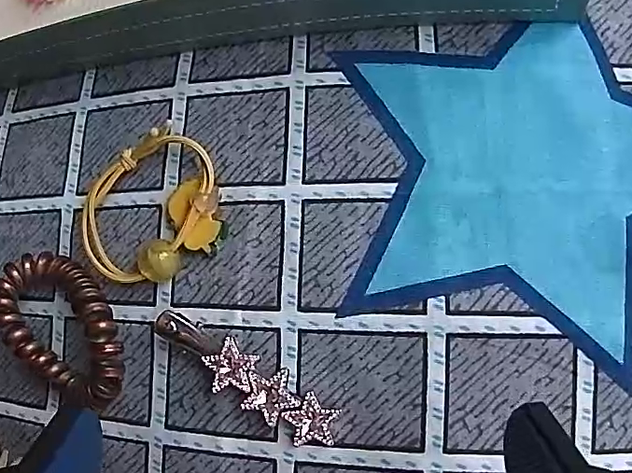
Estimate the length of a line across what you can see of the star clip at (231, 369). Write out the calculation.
Actual size ≈ 6.3 cm
Opposite edges: (156, 317), (333, 440)
Size in the image = √((333 - 156)² + (440 - 317)²) = 216 px
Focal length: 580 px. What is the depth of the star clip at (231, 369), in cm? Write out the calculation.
Distance from the camera = focal length · actual size / size in the image = 580 · 6.3 / 216 = 16.9 cm
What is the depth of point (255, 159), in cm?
18.2
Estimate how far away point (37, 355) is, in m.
0.175
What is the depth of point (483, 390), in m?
0.152
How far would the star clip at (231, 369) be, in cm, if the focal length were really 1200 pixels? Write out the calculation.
Distance from the camera = focal length · actual size / size in the image = 1200 · 6.3 / 216 = 35.0 cm
